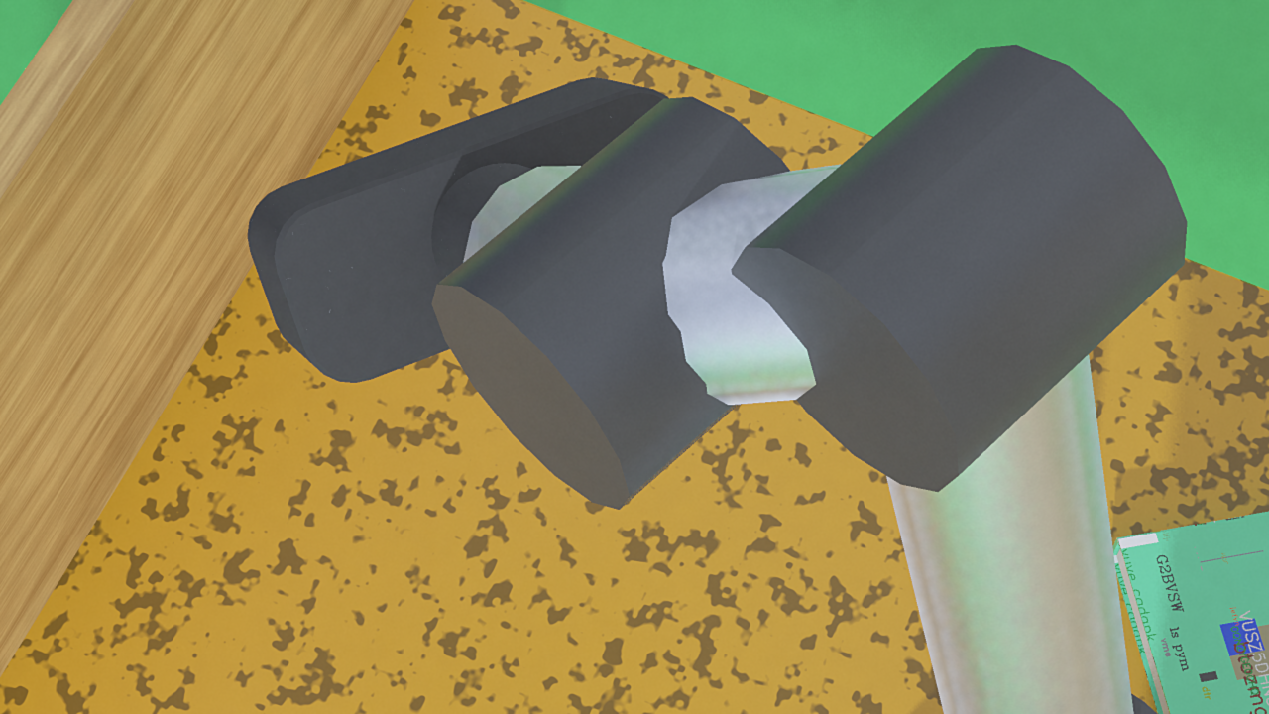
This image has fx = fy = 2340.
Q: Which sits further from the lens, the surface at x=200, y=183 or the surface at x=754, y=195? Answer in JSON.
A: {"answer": "surface at x=200, y=183"}
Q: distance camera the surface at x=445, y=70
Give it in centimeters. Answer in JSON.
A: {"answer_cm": 109.7}
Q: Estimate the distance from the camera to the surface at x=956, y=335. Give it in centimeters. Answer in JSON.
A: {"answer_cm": 49.9}
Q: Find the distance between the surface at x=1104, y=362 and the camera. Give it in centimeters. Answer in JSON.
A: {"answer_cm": 102.9}
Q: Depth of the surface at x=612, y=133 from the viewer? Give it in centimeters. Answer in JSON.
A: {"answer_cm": 70.9}
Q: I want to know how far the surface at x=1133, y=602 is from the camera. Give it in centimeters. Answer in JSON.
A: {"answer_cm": 97.3}
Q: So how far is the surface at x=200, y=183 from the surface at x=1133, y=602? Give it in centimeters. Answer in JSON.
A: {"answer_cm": 42.2}
